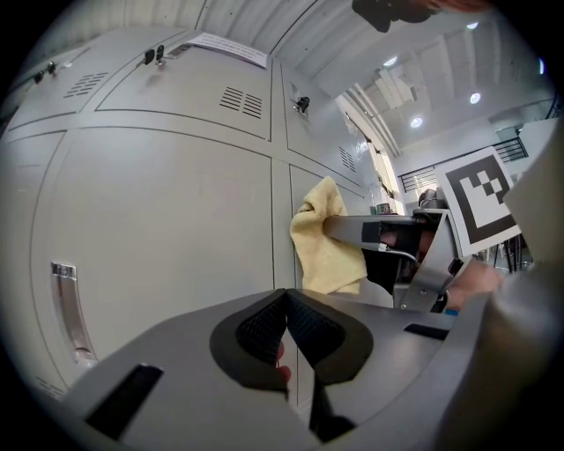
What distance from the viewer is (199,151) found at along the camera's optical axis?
0.118 metres

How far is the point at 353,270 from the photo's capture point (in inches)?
5.56

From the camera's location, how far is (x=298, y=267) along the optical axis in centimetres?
16.7

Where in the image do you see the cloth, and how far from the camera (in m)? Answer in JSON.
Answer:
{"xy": [325, 240], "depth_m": 0.162}

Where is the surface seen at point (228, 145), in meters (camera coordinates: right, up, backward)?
(-0.064, 0.095, -0.138)

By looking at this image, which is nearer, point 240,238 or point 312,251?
point 240,238

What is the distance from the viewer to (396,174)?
434.7cm

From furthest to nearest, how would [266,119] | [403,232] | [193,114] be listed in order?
1. [266,119]
2. [193,114]
3. [403,232]

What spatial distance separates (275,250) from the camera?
0.497ft

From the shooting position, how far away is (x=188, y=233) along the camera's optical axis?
104 millimetres

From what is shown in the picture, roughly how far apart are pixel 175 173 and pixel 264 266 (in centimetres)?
13.2

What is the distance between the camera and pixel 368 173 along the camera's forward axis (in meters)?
0.572

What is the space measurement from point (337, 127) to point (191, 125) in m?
0.398

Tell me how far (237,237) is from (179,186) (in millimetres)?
75

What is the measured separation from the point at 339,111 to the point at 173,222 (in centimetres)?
63.1

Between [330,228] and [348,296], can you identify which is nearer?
[330,228]

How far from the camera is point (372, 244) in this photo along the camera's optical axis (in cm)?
10.9

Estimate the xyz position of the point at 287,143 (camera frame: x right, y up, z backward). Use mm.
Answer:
(8, 133, -195)
